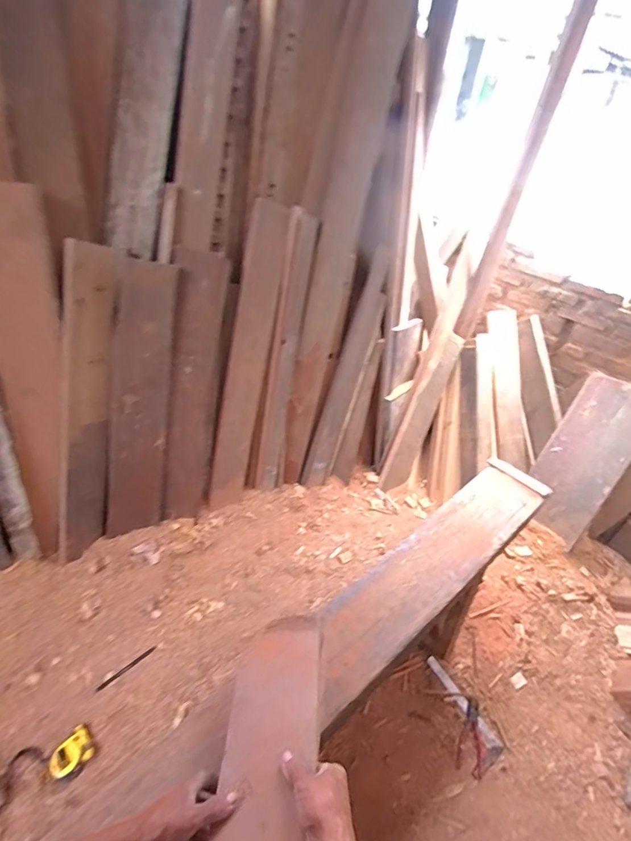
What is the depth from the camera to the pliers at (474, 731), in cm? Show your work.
Edge pixels: (473, 698), (473, 778)
Real span across the view ≈ 24.1 cm
Span in pixels = 778 - 698 = 80 px
Focal length ≈ 420 px
Depth = focal length × real span / span in pixels = 420 × 24.1 / 80 = 126.5 cm
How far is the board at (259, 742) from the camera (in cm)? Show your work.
Edge pixels: (294, 617), (256, 840)
Real span across the view ≈ 35.1 cm
Span in pixels = √((294 - 256)² + (840 - 617)²) = 226 px
Depth = focal length × real span / span in pixels = 420 × 35.1 / 226 = 65.2 cm
